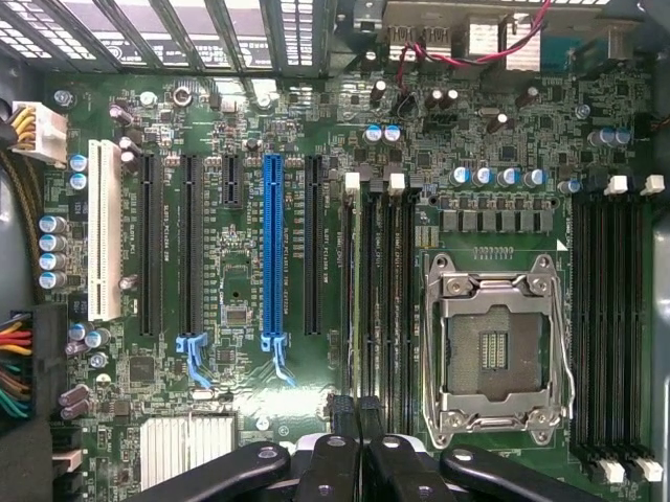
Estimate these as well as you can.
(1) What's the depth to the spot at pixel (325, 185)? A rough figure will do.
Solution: roughly 215 mm
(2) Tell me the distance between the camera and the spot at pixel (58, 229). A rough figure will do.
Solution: roughly 202 mm
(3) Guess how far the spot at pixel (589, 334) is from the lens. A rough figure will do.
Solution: roughly 223 mm
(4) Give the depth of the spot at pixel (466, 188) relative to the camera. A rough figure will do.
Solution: roughly 220 mm
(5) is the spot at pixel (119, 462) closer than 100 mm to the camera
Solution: nope
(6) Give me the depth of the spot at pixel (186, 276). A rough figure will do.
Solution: roughly 205 mm
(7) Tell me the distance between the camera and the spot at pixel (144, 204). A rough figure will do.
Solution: roughly 202 mm
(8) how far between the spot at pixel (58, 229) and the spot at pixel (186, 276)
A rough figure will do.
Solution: roughly 67 mm
